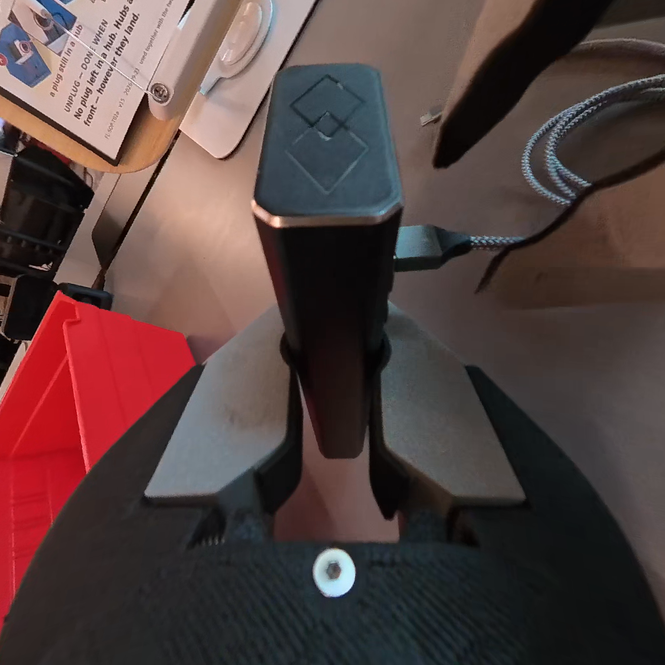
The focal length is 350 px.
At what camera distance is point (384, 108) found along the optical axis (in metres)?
0.067

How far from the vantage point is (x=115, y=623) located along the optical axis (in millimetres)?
46

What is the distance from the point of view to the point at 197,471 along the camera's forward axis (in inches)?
2.69

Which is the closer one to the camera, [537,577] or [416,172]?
[537,577]

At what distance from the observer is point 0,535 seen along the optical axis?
301 mm

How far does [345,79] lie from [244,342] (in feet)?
0.228

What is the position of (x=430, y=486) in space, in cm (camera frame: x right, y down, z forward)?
(1.8, 2.9, 6.5)

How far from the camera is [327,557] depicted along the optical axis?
2.07 inches

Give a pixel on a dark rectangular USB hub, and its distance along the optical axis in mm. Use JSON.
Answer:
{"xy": [327, 164], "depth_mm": 59}

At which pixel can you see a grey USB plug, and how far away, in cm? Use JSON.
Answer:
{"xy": [417, 252], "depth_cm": 10.1}

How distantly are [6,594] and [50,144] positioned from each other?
1.133 ft

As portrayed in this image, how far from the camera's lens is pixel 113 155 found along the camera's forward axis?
26.0 centimetres

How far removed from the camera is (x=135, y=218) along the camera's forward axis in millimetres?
474

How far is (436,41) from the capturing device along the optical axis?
0.222 meters

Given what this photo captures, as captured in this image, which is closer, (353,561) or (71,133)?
(353,561)

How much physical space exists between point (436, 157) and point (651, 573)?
16.6 centimetres

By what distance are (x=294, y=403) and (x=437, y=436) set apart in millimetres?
33

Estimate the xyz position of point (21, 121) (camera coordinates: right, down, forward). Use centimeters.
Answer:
(-21.9, -14.9, 24.8)

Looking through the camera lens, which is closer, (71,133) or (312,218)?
(312,218)
